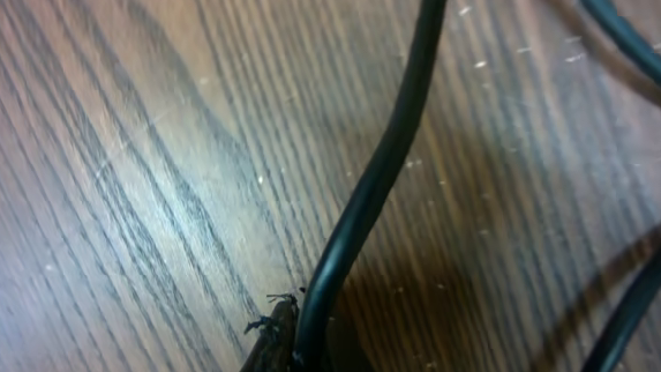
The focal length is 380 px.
Operator: depth of point (x=435, y=136)
Robot: Looks like 96 millimetres.
Operator: Is it the case that point (x=542, y=221) is closer to the camera than point (x=14, y=223)? Write 1 for yes and 0 for no.
Robot: 1
Operator: What is the true 3D distance from point (x=389, y=339) to point (x=268, y=103)?
Robot: Best guess: 73 millimetres.
Operator: Estimate how far point (x=393, y=76) lies from point (x=435, y=136) in the physical scene.
Robot: I get 19 millimetres.
Operator: is point (x=90, y=266) nearer to camera compared to point (x=393, y=76)
Write 1 for yes and 0 for no.
Robot: 0
Operator: please estimate depth for point (x=389, y=339)
Robot: Its depth is about 104 millimetres.
Operator: What's the z-distance of point (x=268, y=103) from the camera?
Robot: Close to 104 millimetres.
